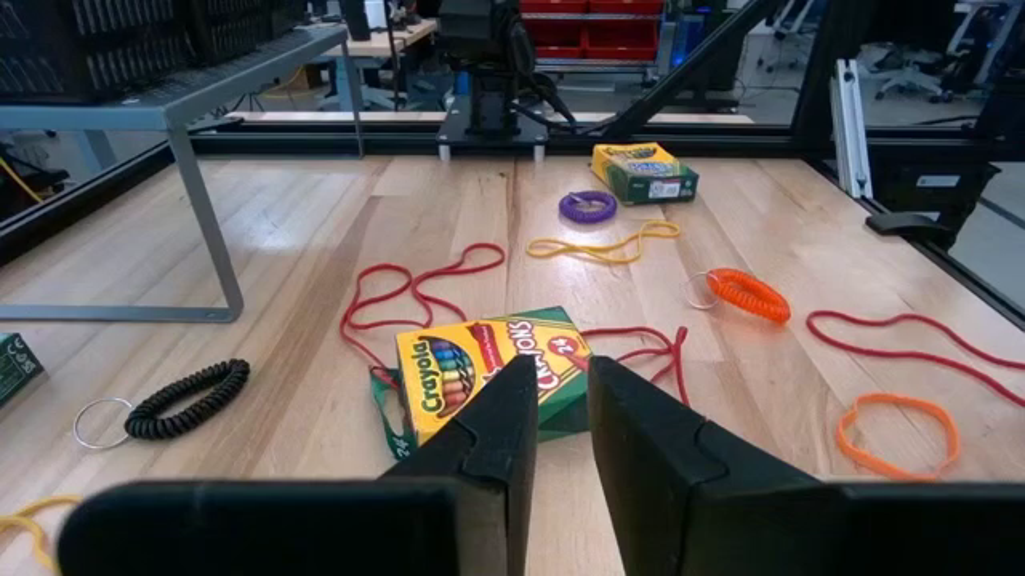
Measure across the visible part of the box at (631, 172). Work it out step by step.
Real span ≈ 9.6 cm
Edge pixels: (596, 174), (694, 171)
Span in pixels = sqrt((694 - 596)^2 + (174 - 171)^2) = 98 px
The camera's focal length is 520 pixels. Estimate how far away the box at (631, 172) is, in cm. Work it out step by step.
Distance from the camera = focal length * real span / span in pixels = 520 * 9.6 / 98 = 50.9 cm
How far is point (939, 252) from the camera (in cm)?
41.3
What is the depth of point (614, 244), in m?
0.42
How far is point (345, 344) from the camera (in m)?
0.32
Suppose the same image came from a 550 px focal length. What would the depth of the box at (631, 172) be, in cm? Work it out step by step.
Distance from the camera = focal length * real span / span in pixels = 550 * 9.6 / 98 = 53.9 cm
